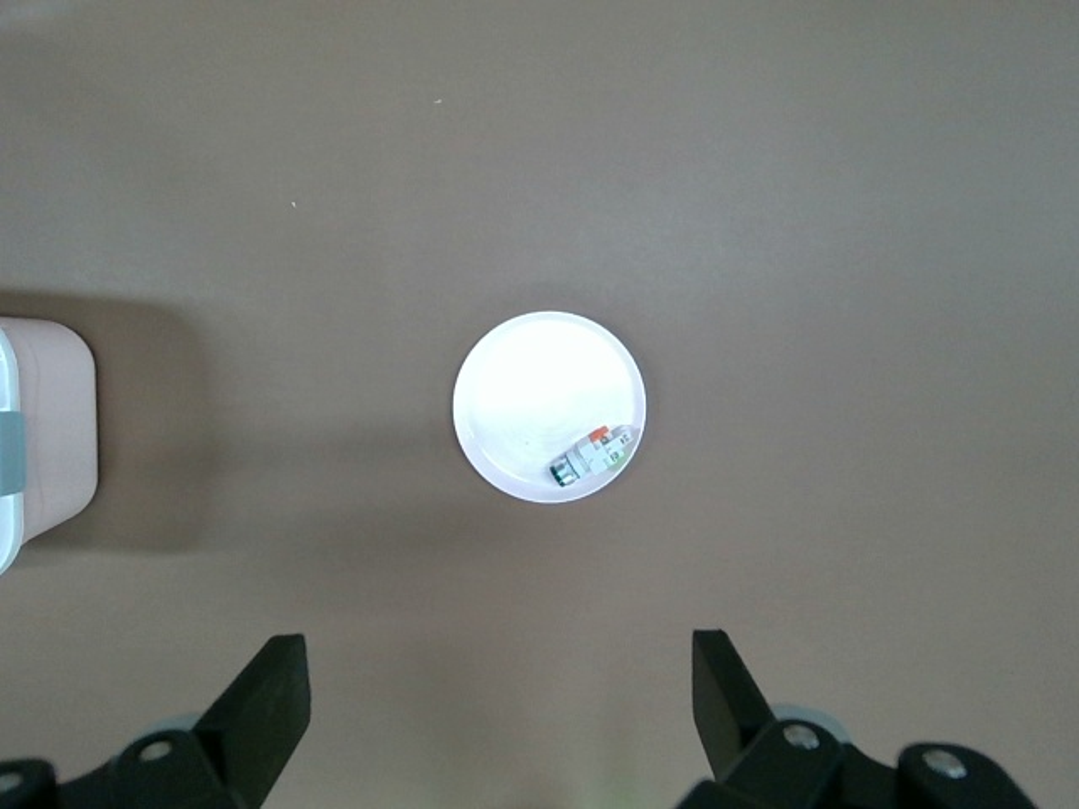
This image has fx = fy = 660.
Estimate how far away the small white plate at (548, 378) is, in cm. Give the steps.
Real size ~ 18.4 cm
Edges: (549, 312), (549, 503)
Size in pixels = 503 - 312 = 191 px
Distance = focal length * real size / size in pixels = 660 * 18.4 / 191 = 63.6 cm
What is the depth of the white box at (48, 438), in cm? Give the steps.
Real size ~ 18.6 cm
Edges: (48, 322), (48, 528)
Size in pixels = 528 - 322 = 206 px
Distance = focal length * real size / size in pixels = 660 * 18.6 / 206 = 59.6 cm
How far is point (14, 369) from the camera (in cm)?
50.3
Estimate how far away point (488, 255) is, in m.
0.623
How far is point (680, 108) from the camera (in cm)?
60.4
